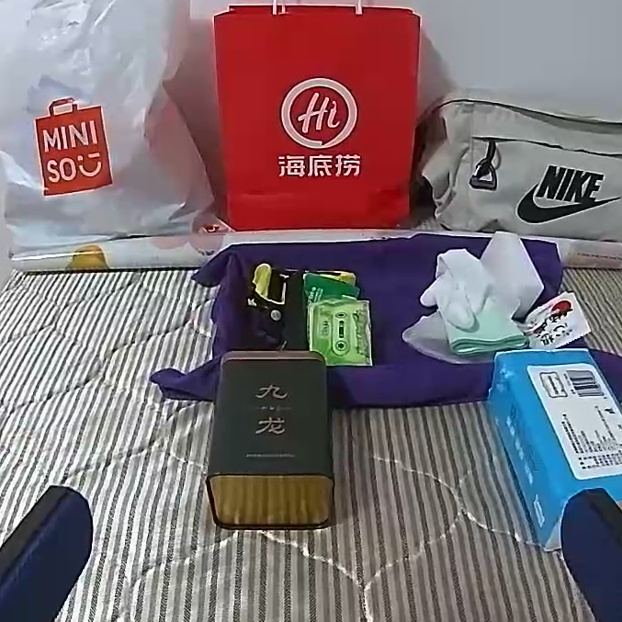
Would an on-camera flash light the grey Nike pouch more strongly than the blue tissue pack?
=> no
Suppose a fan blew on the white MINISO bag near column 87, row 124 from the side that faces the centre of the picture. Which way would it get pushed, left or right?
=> left
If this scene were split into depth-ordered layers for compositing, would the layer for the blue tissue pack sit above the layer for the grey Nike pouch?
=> yes
